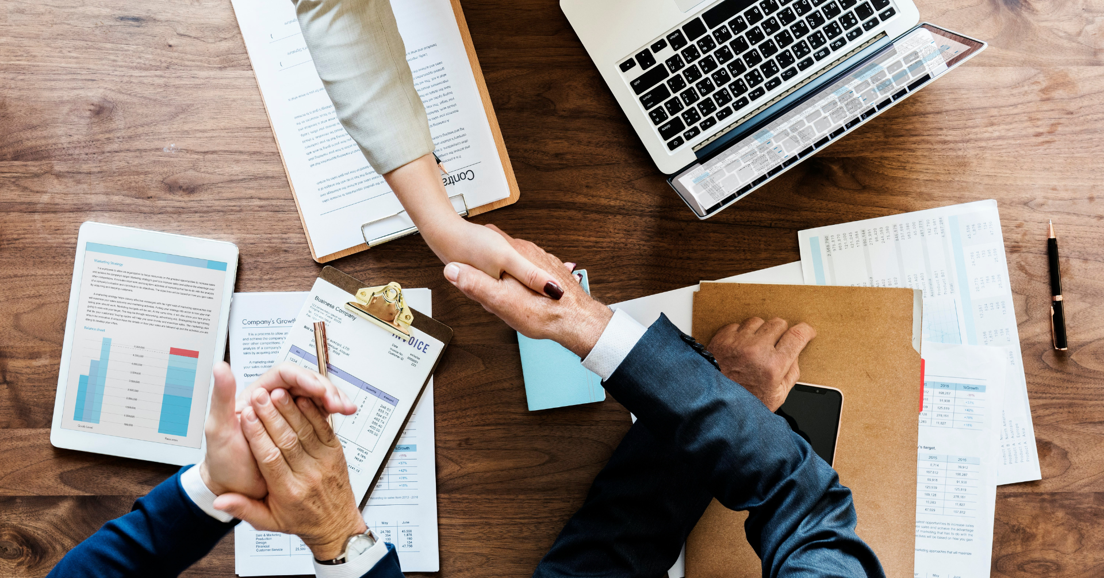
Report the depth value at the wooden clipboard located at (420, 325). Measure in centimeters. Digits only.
78.1
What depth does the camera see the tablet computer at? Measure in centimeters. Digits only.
78.0
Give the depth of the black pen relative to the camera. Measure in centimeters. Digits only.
79.2
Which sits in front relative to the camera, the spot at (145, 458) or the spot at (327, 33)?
spot at (327, 33)
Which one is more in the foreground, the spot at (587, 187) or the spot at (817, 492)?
spot at (817, 492)
